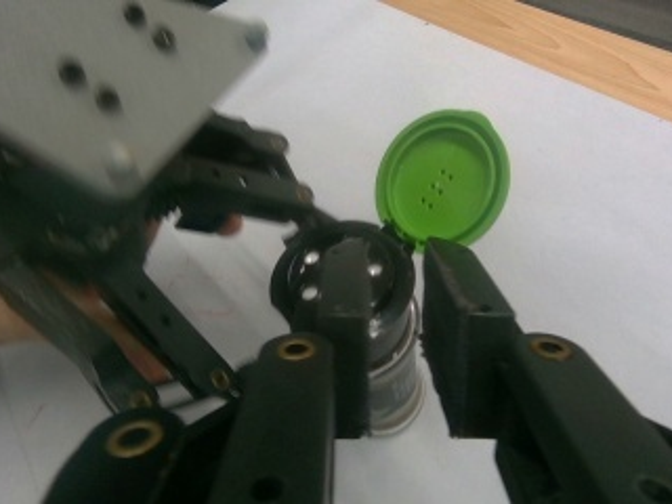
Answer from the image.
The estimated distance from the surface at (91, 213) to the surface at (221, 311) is 14 cm.
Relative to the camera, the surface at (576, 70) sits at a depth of 34 cm.
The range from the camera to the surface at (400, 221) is 13 cm.
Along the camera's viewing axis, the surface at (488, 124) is 12 cm out.
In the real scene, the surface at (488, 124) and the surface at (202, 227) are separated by 11 cm, point to point.
